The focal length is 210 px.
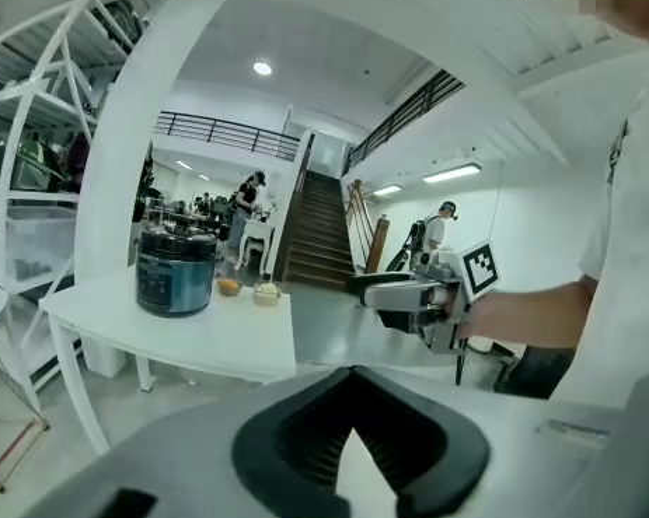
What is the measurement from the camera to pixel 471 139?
7.159ft

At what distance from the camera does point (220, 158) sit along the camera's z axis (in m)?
6.04

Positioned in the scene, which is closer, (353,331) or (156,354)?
(156,354)

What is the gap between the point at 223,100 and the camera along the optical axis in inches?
216.24

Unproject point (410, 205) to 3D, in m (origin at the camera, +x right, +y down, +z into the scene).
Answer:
(1.908, -1.234, 4.469)

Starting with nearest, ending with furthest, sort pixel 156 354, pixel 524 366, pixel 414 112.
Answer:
pixel 156 354 → pixel 524 366 → pixel 414 112

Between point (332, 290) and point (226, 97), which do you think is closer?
point (332, 290)

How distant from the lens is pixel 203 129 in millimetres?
5581

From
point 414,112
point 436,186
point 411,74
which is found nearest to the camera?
point 414,112

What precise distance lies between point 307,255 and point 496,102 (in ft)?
10.85

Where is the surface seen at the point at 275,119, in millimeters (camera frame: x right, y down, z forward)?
(-1624, -4463, 6090)

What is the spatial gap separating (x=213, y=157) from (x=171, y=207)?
6.578 ft

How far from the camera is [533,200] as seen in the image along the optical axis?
73.91 inches

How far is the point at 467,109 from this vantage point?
176.5 centimetres

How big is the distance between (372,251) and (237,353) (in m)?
2.91

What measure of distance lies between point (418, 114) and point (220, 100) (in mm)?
6032

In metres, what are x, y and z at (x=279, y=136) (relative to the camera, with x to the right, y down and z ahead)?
(-1.488, -3.955, 6.303)

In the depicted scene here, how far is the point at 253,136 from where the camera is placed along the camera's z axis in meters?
6.14

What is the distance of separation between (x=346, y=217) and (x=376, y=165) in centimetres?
137.5

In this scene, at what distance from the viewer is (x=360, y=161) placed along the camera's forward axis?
497.8 centimetres

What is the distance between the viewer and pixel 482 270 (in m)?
0.22

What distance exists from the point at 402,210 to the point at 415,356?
12.272ft

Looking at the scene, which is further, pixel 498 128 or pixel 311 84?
pixel 311 84
